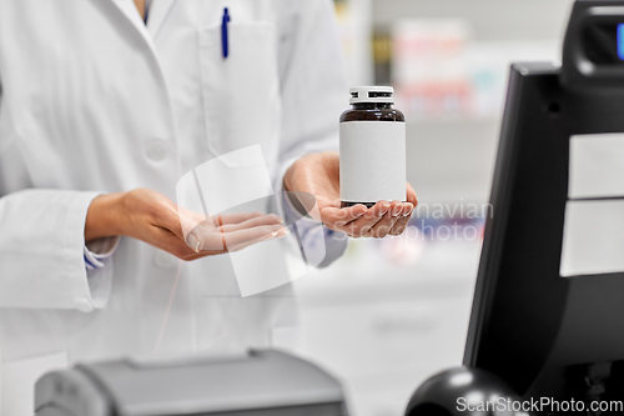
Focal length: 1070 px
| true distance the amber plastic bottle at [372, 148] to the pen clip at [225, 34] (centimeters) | 37 |
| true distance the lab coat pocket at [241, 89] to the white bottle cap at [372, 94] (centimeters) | 35 |
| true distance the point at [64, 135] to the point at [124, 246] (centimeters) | 14 |
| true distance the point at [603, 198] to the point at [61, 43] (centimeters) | 61 |
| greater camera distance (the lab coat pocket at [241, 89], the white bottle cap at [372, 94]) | lab coat pocket |
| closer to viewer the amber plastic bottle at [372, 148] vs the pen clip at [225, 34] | amber plastic bottle |
